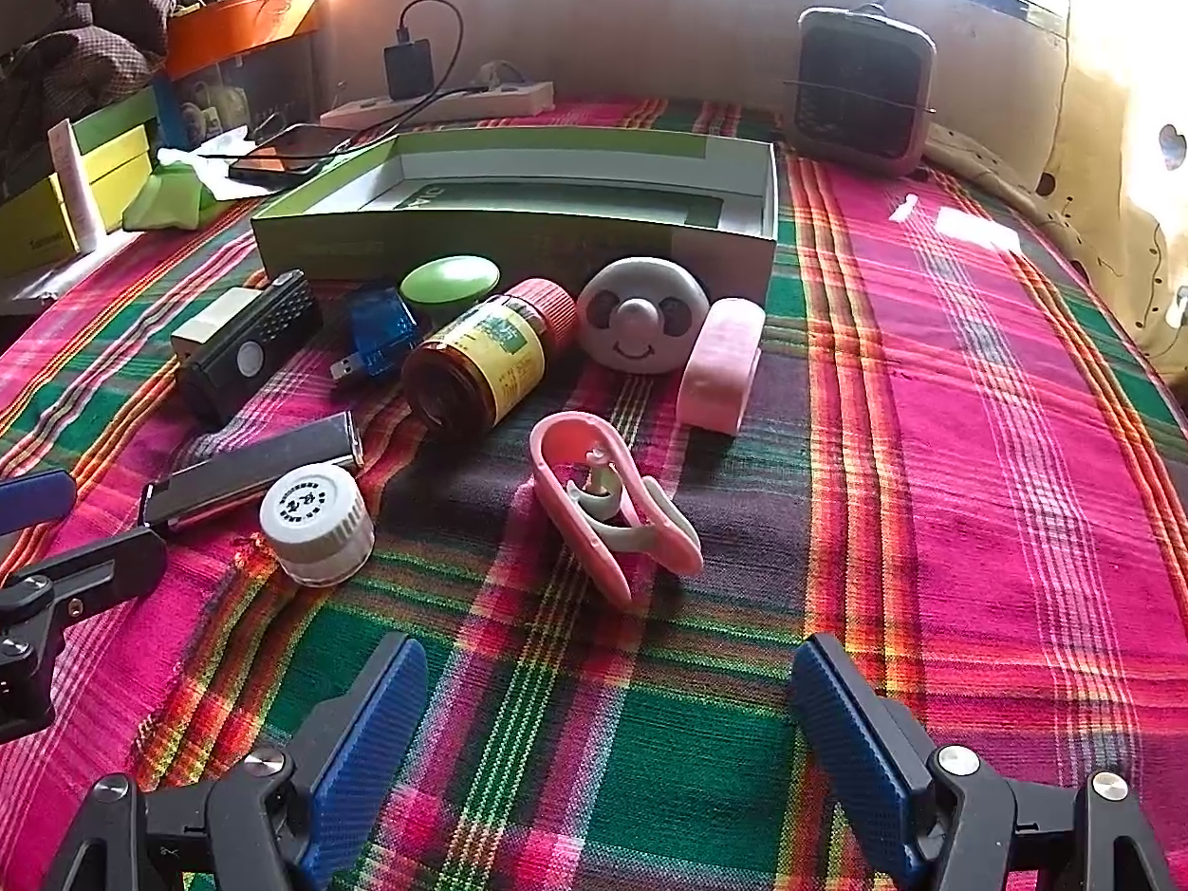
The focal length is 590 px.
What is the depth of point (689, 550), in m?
0.127
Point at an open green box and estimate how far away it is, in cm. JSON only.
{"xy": [514, 226], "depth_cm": 20.5}
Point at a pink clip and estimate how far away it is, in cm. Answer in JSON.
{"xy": [609, 506], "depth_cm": 13.1}
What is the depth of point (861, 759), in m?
0.078
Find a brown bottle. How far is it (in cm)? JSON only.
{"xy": [491, 368], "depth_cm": 15.2}
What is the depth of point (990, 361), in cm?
20.3
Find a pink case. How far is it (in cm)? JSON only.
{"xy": [723, 365], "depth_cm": 15.9}
